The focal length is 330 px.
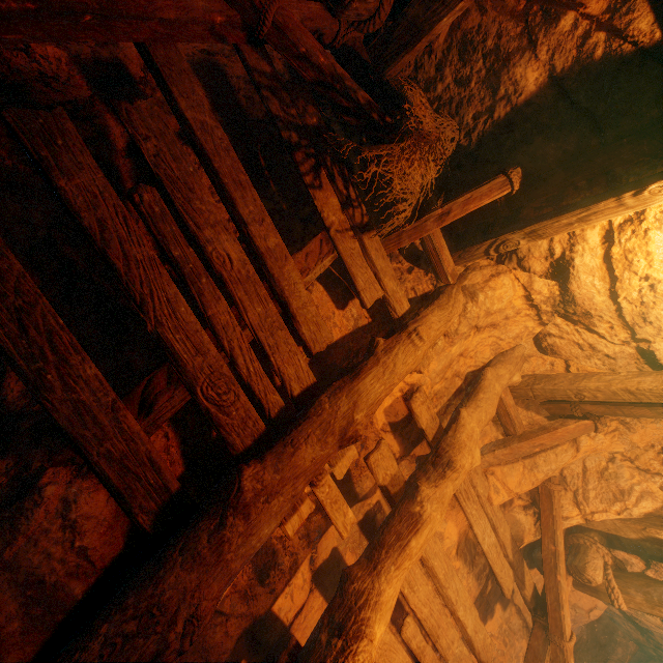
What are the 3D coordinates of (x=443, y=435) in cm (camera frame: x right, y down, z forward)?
(104, 96, 306)

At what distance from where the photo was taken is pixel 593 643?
199 inches

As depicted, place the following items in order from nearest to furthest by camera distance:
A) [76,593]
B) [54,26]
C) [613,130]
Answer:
[76,593], [54,26], [613,130]

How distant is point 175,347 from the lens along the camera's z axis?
5.90 ft

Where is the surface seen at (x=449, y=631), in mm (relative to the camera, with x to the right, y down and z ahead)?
(1049, 2675, 2957)

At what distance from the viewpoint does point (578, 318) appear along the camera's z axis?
3.41 meters

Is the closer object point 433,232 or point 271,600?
point 271,600

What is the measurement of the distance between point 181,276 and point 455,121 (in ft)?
9.65

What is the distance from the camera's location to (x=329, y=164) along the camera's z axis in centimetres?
270

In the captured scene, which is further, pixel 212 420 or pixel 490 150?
pixel 490 150

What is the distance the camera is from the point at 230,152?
84.4 inches

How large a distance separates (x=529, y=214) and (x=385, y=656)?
387 cm

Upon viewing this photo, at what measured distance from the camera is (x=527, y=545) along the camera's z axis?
4492 mm

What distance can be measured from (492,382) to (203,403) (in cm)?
290

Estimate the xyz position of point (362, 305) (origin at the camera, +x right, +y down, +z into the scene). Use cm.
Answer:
(26, -22, 280)

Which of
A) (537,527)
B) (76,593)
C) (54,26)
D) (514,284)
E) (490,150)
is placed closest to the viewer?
(76,593)

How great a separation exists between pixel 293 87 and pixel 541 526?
16.5ft

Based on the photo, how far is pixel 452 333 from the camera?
3.29m

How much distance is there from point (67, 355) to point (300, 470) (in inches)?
50.1

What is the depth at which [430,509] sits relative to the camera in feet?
8.16

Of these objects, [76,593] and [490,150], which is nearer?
[76,593]

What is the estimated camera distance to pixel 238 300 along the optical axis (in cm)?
207

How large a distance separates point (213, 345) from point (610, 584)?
5.11m
